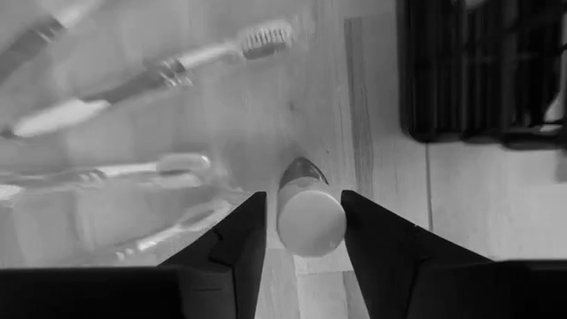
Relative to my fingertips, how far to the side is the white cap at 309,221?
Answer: 0.2cm left.
